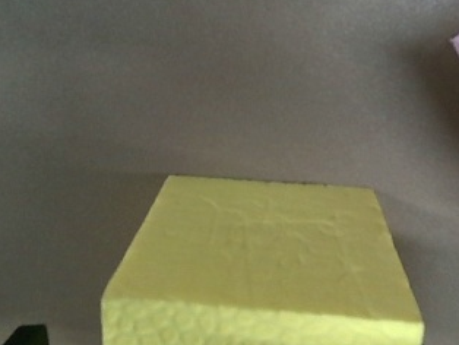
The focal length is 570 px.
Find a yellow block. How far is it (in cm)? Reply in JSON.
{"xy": [259, 335], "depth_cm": 10.0}
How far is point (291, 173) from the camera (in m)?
0.160
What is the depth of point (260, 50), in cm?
15.1
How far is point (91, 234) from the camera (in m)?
0.170
